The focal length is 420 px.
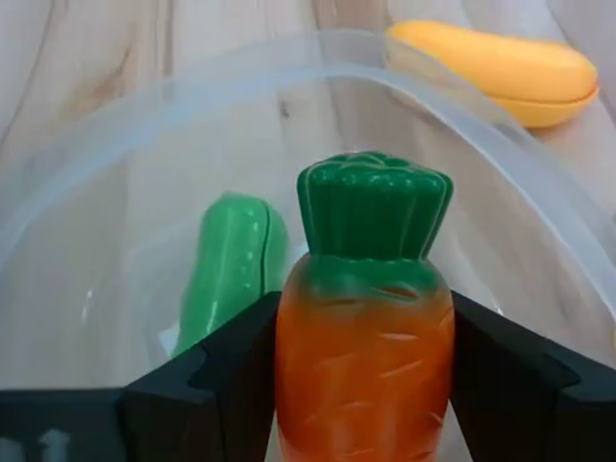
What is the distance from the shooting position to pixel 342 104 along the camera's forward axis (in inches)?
7.93

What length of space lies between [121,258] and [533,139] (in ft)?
0.604

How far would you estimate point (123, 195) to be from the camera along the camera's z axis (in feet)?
0.613

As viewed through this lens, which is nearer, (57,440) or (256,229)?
(57,440)

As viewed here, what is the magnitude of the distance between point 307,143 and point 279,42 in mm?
70

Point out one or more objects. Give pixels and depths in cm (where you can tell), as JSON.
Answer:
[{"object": "clear round tupperware", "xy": [58, 218]}, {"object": "toy carrot", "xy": [365, 335], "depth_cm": 7.9}]

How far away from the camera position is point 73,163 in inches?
7.76

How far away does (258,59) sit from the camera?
0.219m

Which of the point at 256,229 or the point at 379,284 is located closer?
the point at 379,284

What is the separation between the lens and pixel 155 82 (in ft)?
0.712

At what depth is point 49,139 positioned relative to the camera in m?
0.205

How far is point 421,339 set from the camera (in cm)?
7.9

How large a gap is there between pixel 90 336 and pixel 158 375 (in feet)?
0.369

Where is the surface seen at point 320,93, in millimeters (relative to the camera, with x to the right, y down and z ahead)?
(6, -68, 206)

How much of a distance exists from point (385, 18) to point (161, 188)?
0.151 metres

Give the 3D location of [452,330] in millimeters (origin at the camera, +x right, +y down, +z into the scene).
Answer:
(30, 21, 86)

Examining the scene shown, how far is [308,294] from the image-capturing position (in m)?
0.084

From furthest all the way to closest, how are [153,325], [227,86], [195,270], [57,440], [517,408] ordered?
[227,86] > [153,325] > [195,270] > [517,408] > [57,440]
